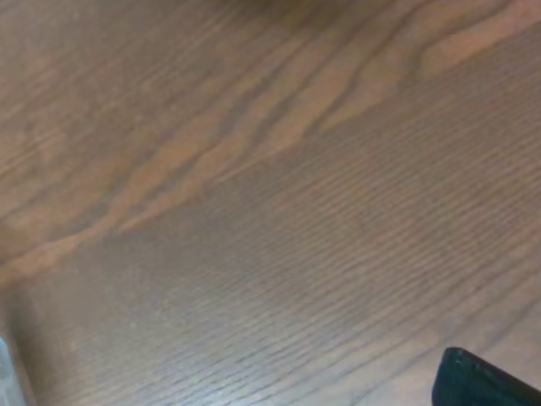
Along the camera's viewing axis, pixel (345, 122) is 32.2 centimeters out.
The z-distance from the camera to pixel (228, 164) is 32.3 centimeters.
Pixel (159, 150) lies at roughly 32.6 centimeters from the camera.
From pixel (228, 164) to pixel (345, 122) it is 7.9 centimeters.
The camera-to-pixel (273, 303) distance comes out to 31.8 centimeters.
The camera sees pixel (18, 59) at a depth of 33.3 centimeters.
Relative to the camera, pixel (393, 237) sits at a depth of 31.7 centimeters.
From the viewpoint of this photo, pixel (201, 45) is 32.8 centimeters away.
